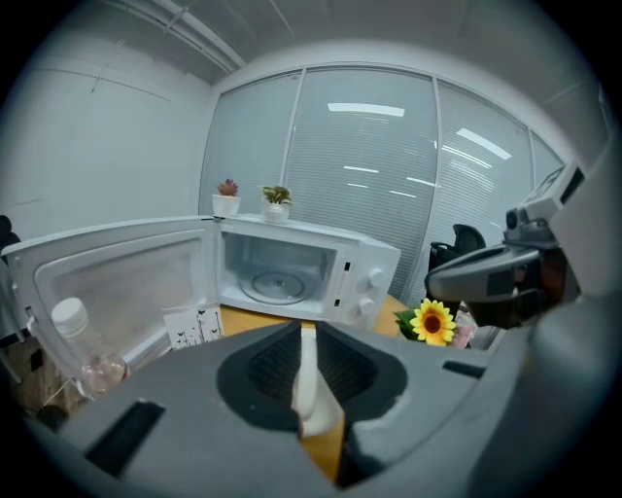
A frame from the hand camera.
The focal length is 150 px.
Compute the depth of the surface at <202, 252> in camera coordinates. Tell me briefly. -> 27.1 cm.
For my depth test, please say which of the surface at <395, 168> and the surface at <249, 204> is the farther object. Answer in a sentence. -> The surface at <249, 204>, it's more distant.
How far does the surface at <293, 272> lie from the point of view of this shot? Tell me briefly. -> Somewhere near 57.9 cm.
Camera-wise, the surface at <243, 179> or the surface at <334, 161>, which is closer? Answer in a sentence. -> The surface at <334, 161> is the nearer one.
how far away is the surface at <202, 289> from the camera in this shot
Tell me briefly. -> 28.7 cm.
